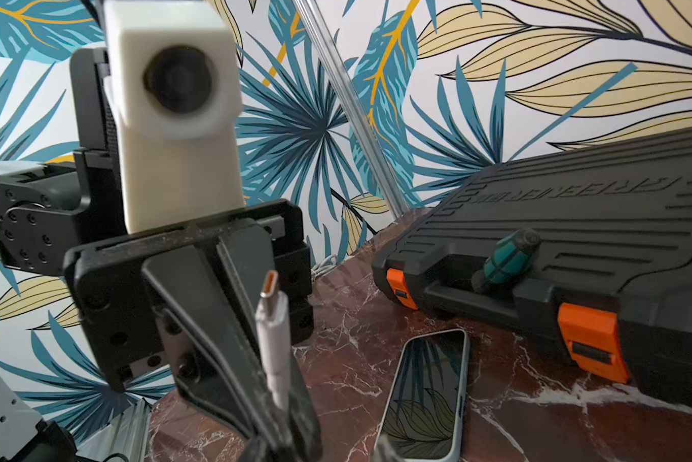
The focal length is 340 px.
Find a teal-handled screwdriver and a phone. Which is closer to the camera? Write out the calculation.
Teal-handled screwdriver: pixel (509, 262), depth: about 28.1 cm
Phone: pixel (425, 403), depth: about 32.2 cm
Compare the depths: 28.1 < 32.2
Closer: teal-handled screwdriver
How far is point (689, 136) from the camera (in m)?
0.325
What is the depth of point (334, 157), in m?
0.840
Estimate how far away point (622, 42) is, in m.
0.381
